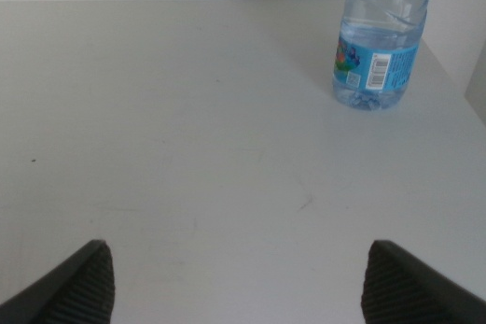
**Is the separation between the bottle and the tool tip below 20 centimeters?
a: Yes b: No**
b

